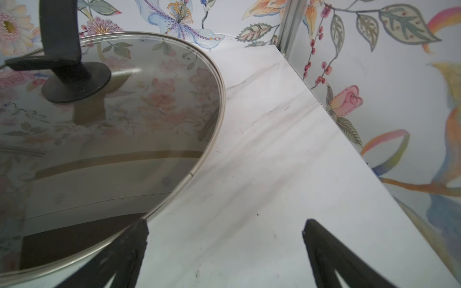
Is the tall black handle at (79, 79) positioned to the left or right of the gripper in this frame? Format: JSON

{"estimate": "left"}

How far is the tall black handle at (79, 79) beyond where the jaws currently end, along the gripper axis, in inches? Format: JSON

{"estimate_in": 4.1}

